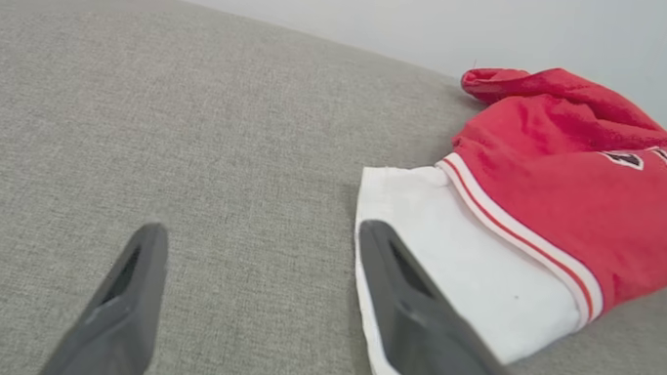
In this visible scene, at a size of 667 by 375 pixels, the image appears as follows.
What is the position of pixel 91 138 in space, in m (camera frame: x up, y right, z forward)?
(0.026, -0.131, 0.245)

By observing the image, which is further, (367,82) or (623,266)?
(367,82)

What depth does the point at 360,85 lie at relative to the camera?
380 mm

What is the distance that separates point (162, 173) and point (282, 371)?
0.116m

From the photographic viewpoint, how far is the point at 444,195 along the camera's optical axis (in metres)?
0.262

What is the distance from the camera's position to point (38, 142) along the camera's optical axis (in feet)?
0.762

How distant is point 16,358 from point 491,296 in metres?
0.196

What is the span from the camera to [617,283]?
0.239 metres

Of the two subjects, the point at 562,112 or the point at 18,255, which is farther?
the point at 562,112

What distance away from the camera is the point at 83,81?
11.06 inches

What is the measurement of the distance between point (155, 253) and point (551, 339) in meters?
0.195

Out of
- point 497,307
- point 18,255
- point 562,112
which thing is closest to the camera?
point 18,255

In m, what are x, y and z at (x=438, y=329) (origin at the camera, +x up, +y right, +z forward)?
(-0.022, 0.016, 0.077)

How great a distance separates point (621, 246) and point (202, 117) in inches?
9.09

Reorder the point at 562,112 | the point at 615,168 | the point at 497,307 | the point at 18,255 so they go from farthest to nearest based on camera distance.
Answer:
the point at 562,112, the point at 615,168, the point at 497,307, the point at 18,255

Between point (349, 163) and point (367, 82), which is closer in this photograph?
point (349, 163)

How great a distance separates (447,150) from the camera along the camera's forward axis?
0.336m

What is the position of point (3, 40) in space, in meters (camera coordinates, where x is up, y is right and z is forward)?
(0.101, -0.226, 0.297)

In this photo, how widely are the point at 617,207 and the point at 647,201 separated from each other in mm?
19

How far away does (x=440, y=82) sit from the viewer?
1.449 feet

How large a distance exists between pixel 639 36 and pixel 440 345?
2.307ft

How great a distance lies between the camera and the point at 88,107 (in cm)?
26.3

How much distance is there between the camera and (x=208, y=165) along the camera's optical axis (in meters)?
0.255
